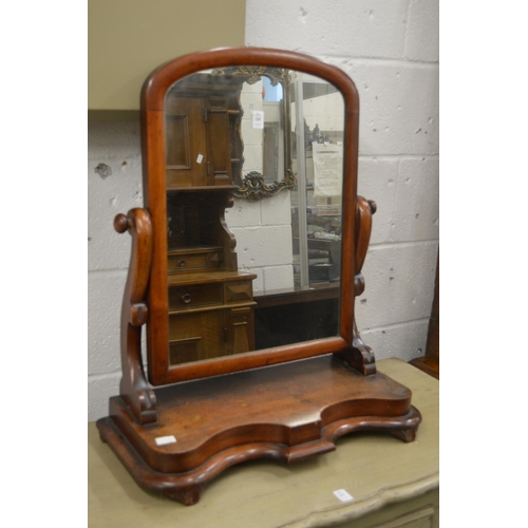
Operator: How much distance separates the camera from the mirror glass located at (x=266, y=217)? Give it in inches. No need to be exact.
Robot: about 74 in
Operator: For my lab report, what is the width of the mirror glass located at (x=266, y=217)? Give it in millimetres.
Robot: about 343 mm
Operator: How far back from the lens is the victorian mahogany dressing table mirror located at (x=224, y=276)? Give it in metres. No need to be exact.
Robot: about 1.87 m
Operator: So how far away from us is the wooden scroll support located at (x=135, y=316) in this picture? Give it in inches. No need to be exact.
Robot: about 69 in
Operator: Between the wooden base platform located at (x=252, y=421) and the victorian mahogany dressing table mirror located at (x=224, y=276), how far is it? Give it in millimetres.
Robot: about 300 mm
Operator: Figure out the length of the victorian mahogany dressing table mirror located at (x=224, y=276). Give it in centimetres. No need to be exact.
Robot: about 88 cm
